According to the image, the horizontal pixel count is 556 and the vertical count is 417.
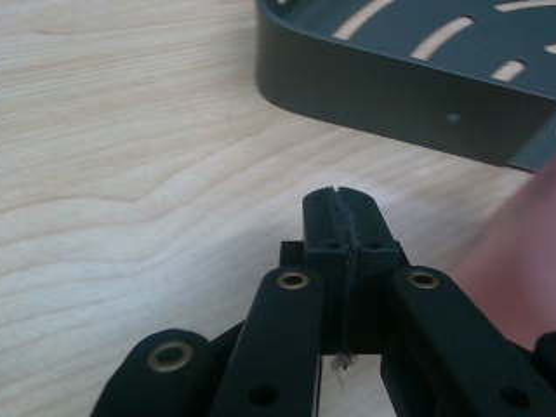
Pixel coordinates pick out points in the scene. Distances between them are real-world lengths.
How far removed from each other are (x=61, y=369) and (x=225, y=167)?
87 millimetres

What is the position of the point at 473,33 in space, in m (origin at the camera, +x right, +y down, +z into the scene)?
(0.109, -0.097, 0.202)

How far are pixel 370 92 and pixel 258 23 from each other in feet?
0.172

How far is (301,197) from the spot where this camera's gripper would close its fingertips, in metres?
0.040

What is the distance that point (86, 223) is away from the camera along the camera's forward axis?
0.460ft

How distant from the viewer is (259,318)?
0.063 meters

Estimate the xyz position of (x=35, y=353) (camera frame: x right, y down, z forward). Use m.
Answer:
(-0.074, 0.045, 0.119)

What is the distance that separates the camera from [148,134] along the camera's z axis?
16.1 cm

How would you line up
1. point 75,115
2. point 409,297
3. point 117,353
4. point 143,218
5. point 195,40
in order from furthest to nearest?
point 195,40 > point 75,115 > point 143,218 > point 117,353 > point 409,297

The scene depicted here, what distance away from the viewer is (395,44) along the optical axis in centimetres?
19.3

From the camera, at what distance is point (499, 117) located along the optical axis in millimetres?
137

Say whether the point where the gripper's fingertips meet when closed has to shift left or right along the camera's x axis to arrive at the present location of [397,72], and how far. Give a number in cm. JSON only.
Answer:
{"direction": "right", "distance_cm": 2.7}

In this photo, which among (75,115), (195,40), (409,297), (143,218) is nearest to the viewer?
(409,297)

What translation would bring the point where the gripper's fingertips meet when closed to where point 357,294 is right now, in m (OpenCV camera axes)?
(0.000, 0.012, -0.032)

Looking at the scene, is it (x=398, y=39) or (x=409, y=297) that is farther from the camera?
(x=398, y=39)

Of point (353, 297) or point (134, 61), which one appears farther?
point (134, 61)

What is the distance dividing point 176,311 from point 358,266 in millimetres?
73

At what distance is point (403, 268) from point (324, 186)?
0.261 ft

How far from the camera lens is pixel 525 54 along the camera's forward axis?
0.195 metres

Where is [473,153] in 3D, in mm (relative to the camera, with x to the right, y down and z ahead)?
(84, -24, 156)

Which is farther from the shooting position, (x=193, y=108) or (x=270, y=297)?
(x=193, y=108)

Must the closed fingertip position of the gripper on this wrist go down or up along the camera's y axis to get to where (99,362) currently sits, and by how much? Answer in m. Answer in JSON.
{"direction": "down", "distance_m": 0.041}

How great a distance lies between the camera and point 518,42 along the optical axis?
7.85 inches

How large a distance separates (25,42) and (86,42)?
2.7 cm

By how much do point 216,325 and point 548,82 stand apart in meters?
0.199

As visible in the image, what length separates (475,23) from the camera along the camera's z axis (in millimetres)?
206

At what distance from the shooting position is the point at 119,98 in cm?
17.0
